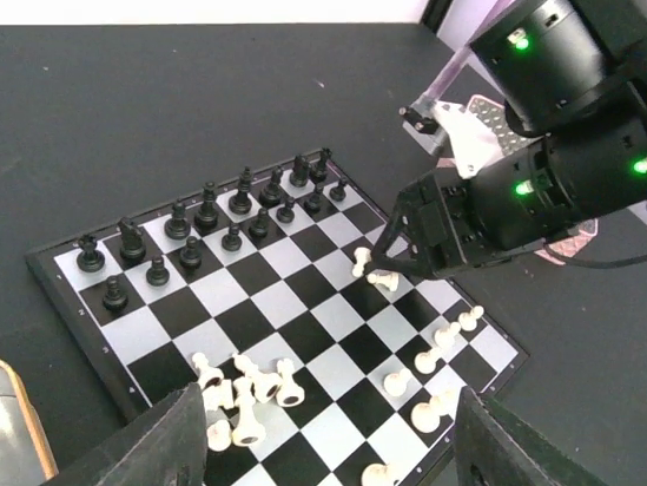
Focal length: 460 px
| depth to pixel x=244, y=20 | 67.5 centimetres. |
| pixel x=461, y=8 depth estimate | 80.8 centimetres. |
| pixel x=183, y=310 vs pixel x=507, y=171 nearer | Pixel x=507, y=171. |
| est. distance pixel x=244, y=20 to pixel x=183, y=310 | 51.4 centimetres. |
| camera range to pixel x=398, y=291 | 38.2 centimetres. |
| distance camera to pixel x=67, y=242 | 32.7 centimetres. |
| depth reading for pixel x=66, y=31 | 50.6 centimetres. |
